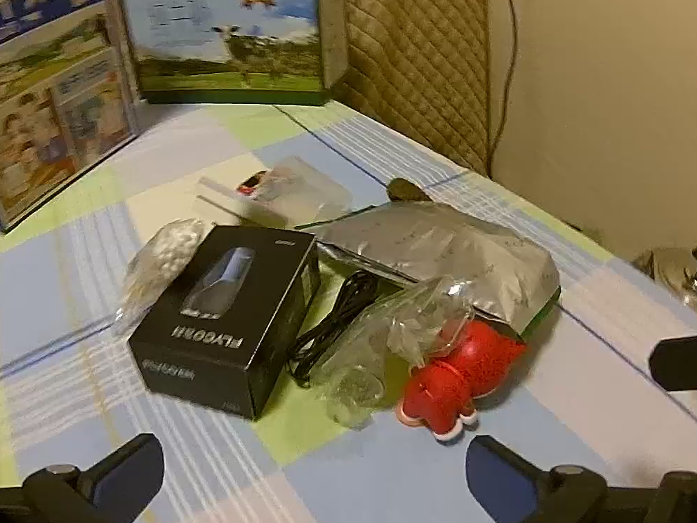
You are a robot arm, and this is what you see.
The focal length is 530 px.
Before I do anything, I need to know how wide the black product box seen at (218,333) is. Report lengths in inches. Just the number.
3.4
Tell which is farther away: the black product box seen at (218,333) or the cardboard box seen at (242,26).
cardboard box
